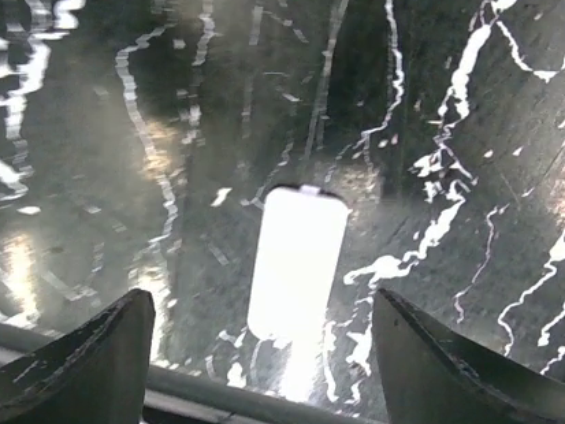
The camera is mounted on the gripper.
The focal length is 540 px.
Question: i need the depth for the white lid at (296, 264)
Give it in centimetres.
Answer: 19.5 centimeters.

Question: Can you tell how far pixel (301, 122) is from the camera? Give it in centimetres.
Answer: 16.9 centimeters.

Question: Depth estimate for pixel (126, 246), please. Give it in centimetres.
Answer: 20.4 centimeters.

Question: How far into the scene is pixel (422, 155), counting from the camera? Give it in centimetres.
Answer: 16.8 centimeters.

